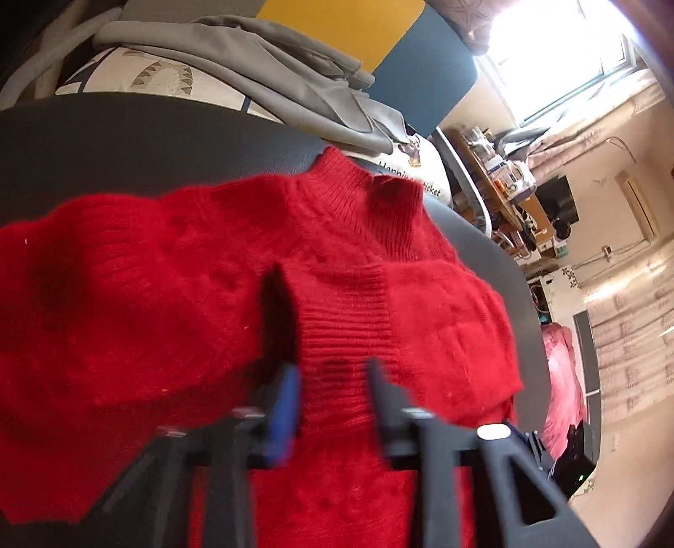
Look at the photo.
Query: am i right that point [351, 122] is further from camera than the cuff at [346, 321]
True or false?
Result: true
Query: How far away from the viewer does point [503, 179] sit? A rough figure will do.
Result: 110 cm
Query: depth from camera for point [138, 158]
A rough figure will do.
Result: 12 cm
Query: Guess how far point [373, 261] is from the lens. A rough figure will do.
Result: 19 cm
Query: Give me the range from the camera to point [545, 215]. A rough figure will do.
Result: 160 cm
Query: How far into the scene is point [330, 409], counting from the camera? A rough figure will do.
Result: 12 cm
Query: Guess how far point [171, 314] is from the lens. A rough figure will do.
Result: 10 cm
